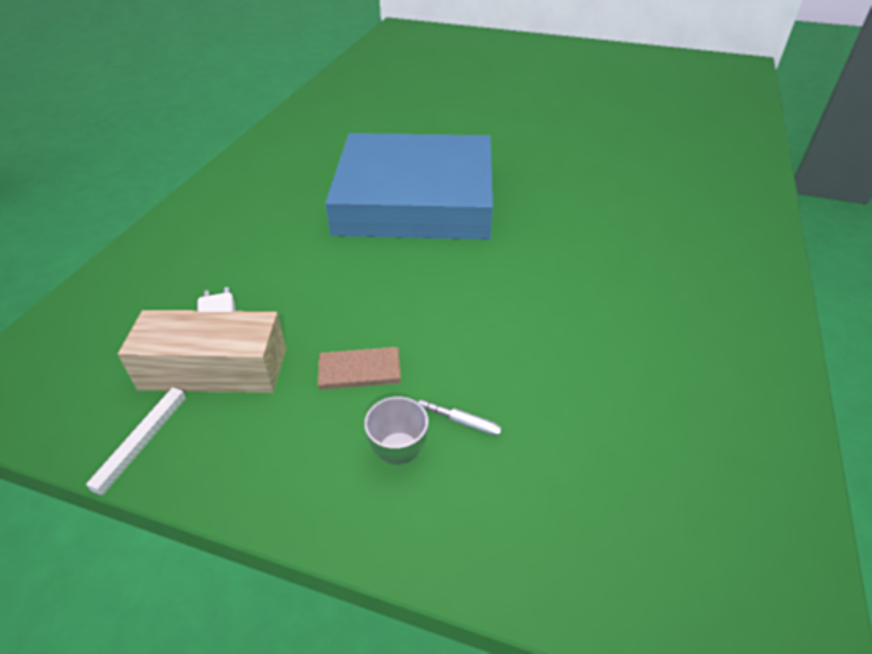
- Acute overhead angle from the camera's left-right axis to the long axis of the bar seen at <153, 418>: 70°
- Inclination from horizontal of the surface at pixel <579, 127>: 0°
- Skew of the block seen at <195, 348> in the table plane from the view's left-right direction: 2°
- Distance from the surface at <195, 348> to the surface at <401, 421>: 18 cm
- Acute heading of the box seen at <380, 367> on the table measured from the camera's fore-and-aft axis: 84°
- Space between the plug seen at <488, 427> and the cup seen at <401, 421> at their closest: 2 cm
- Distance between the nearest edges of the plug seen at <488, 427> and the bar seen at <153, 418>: 20 cm
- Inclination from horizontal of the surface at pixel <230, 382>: 90°
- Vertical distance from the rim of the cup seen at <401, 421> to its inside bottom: 3 cm
